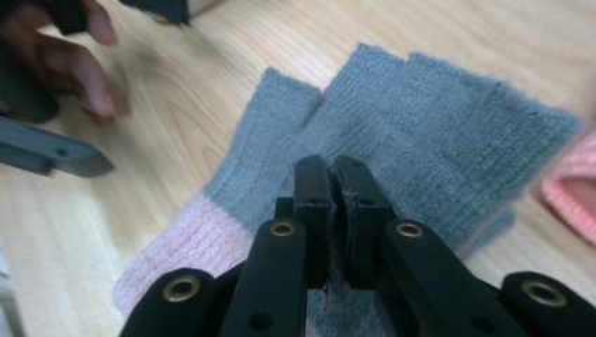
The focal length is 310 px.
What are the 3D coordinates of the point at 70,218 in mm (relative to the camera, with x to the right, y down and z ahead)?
(-134, 30, 179)

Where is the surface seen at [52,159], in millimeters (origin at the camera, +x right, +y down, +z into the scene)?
(-92, -3, 114)

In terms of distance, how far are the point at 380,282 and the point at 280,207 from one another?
0.031 metres

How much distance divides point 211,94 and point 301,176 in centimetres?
14.8

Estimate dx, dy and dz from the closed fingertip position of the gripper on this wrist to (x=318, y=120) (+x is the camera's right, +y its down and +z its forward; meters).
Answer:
(-0.001, -0.025, 0.004)

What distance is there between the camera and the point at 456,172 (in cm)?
9.6

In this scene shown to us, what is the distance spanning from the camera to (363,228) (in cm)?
7.1

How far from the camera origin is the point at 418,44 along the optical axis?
0.216m

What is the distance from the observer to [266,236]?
65mm

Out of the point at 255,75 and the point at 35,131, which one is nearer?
the point at 35,131

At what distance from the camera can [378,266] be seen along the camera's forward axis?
7.1 centimetres

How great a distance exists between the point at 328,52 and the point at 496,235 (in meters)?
0.156

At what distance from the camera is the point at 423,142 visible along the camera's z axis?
0.102 m

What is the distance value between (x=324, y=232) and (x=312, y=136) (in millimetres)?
48

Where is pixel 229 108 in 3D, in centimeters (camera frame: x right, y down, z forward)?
(-4.5, -4.0, 20.5)

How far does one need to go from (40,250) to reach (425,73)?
218mm

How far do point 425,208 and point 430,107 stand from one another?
0.036 meters

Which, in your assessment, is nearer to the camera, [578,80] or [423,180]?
[423,180]

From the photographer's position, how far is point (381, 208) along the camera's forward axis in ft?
0.228

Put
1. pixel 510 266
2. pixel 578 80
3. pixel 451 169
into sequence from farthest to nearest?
pixel 578 80, pixel 510 266, pixel 451 169

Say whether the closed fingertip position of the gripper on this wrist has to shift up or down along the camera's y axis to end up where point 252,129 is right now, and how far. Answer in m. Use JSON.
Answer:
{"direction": "up", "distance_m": 0.022}

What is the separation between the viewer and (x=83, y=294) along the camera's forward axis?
15.9 centimetres

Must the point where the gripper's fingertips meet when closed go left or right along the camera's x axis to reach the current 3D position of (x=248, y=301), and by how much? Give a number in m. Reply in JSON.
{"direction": "left", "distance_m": 0.017}

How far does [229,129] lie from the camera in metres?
0.197

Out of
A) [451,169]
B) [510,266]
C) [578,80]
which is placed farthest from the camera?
[578,80]

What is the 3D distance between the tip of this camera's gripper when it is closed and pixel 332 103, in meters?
0.033

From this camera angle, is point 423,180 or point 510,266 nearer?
point 423,180
